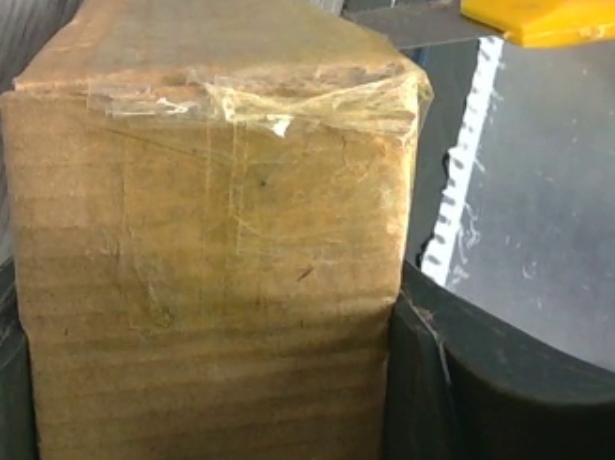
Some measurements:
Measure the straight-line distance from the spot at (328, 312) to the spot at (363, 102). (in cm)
Somewhere around 2.8 centimeters.
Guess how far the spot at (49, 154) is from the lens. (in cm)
The camera is 8.4 centimeters from the spot at (49, 154).
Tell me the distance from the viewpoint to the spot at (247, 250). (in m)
0.092 meters or so.
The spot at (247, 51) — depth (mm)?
The depth is 94 millimeters.
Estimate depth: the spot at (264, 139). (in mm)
It's 87 millimeters away.
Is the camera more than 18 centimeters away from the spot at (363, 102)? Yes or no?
No.
